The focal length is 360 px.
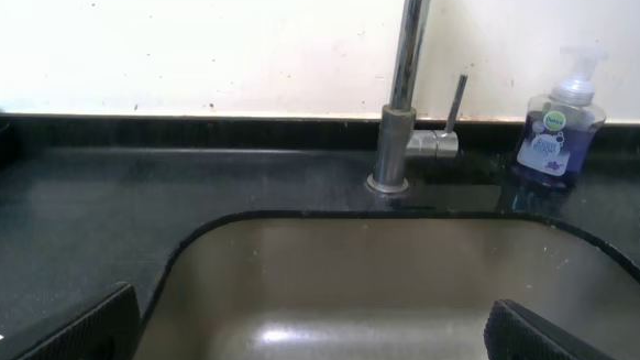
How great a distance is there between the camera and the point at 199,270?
366mm

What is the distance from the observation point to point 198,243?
14.04 inches

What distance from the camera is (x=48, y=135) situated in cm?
48.0

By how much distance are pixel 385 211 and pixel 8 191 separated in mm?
433

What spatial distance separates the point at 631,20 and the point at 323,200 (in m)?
0.460

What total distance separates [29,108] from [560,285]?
705mm

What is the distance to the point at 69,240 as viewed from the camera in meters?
0.339

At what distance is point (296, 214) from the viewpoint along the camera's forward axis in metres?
0.396

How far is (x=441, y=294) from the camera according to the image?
45.4cm

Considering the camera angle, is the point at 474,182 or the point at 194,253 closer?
the point at 194,253

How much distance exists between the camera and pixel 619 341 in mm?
347

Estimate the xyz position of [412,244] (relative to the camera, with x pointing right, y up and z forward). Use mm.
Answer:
(108, -75, 420)

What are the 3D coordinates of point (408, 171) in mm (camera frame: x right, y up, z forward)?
(117, 12, 481)

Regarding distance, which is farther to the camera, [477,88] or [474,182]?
[477,88]

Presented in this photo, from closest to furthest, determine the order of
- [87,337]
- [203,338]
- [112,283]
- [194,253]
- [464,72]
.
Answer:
[87,337] → [112,283] → [194,253] → [203,338] → [464,72]

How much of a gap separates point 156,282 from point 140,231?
77mm

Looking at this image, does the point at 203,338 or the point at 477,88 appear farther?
the point at 477,88

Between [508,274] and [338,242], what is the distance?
214mm

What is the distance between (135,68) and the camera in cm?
45.9

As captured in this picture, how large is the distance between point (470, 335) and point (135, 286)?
397 millimetres

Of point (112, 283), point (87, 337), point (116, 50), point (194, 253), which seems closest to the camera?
point (87, 337)

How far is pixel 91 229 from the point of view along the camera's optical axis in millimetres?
353

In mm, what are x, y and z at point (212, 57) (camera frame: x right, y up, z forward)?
(-137, 156, 458)
